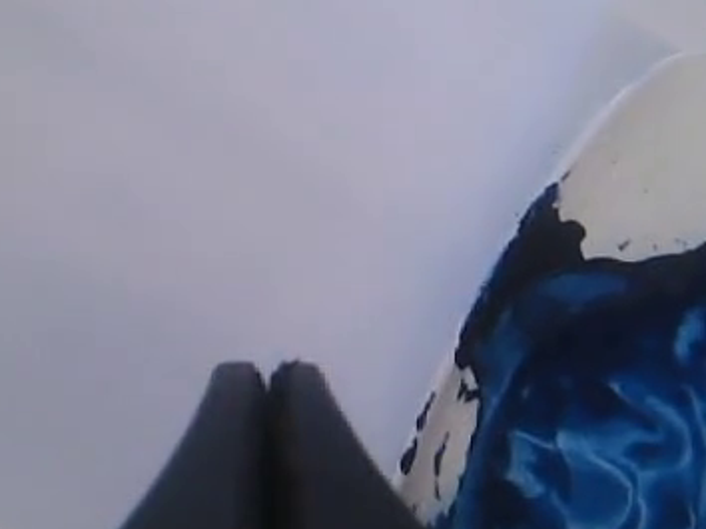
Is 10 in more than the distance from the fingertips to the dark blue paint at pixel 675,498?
Yep
